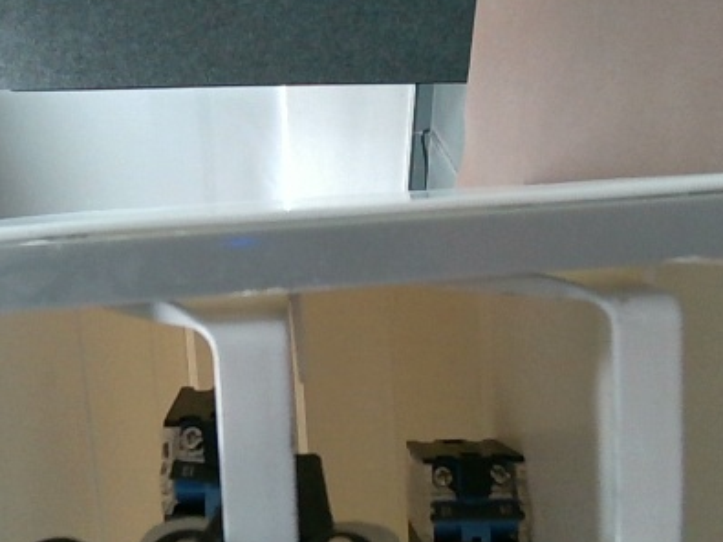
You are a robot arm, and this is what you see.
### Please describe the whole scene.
A pale horizontal bar crosses the middle of the photo, with two curved, light grey pieces coming down from it. Below are small dark blocks with blue parts and screws against a tan background. Above the bar are a bright white area, a dark strip and a plain pinkish surface.

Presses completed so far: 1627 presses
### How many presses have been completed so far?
So far, 1627 presses have been completed.

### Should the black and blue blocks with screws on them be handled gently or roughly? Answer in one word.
Gently

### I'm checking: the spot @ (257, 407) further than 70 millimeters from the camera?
Yes

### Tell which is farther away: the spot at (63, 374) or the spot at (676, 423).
spot at (63, 374)

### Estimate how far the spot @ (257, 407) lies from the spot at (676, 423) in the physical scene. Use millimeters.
71

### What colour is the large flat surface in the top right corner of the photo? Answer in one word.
Pink

